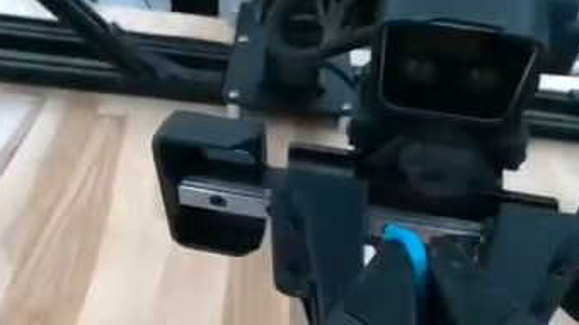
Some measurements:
1. If I'm looking through this camera, how far away is the point at (x=174, y=220)?
a. 13 inches b. 8 inches
b
2. The point at (x=266, y=189) and the point at (x=348, y=106): which of them is farther from the lens?
a. the point at (x=266, y=189) b. the point at (x=348, y=106)
b
3. Are the camera and the point at (x=520, y=262) separated by more than 4 inches?
a. No b. Yes
b
4. How far from the camera would you say the point at (x=550, y=261) is?
a. 6 inches b. 3 inches
a
5. Estimate depth: the point at (x=96, y=147).
a. 12 inches b. 19 inches
b
